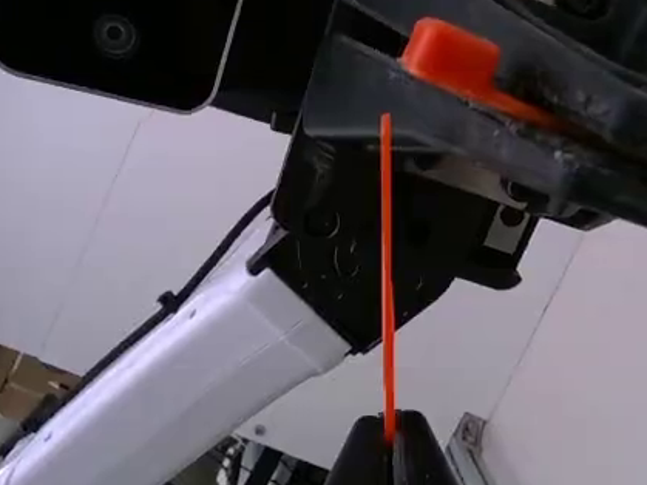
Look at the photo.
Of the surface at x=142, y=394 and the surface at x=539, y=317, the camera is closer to the surface at x=142, y=394.
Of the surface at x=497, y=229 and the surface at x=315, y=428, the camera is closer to the surface at x=497, y=229.
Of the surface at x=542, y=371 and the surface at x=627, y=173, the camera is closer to the surface at x=627, y=173.
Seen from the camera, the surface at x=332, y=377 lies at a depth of 86 centimetres.
